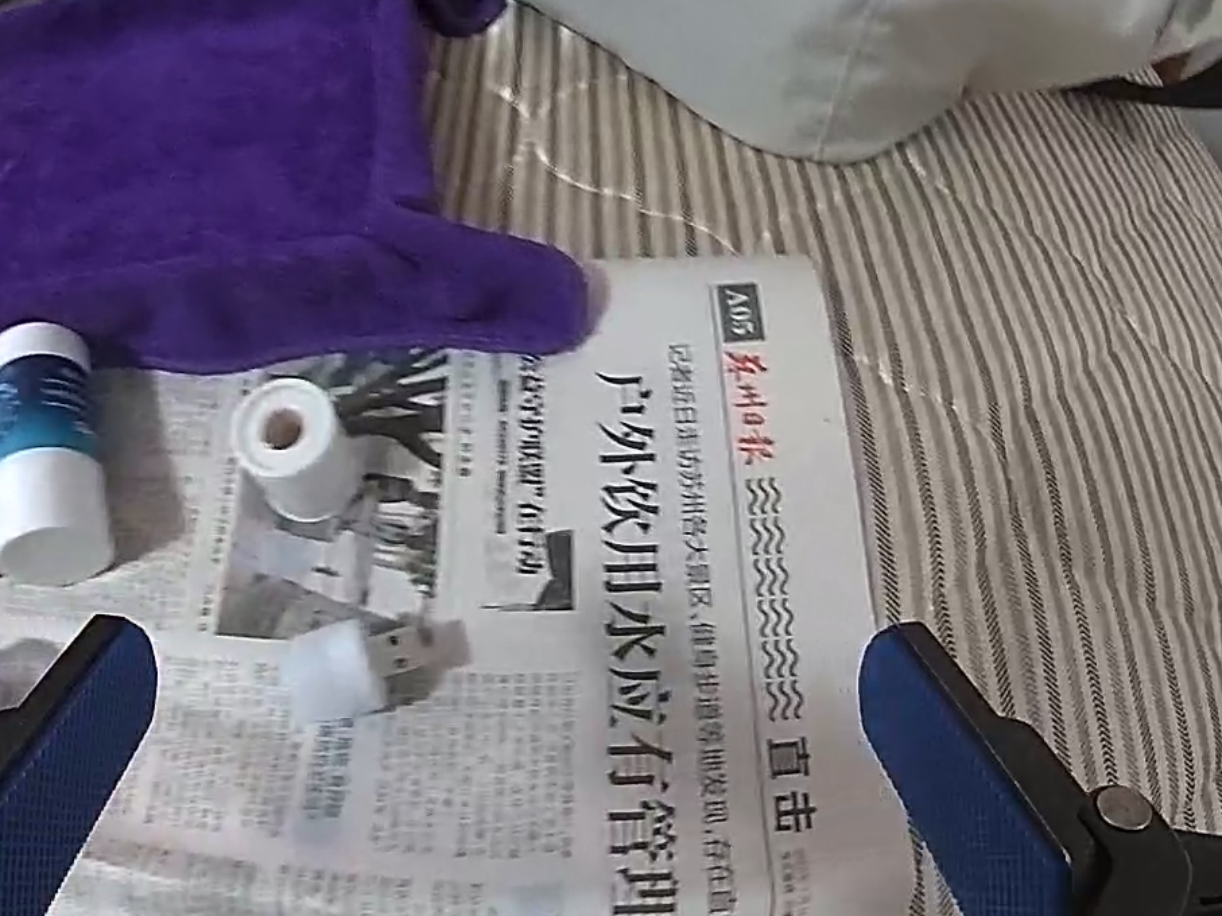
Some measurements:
the small white roll length ... 4.3cm.
the white USB stick depth estimate ... 18.5cm.
the small white roll width estimate ... 2.7cm.
